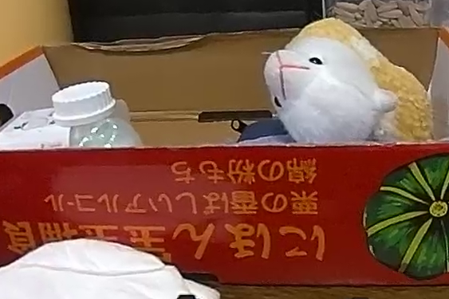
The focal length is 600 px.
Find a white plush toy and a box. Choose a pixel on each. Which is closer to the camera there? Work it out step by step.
White plush toy: pixel (323, 89), depth ≈ 27.1 cm
Box: pixel (372, 212), depth ≈ 23.5 cm
Depths: 23.5 < 27.1
Answer: box
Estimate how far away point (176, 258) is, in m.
0.26
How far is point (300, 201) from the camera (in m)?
0.24
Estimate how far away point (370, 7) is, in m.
0.53
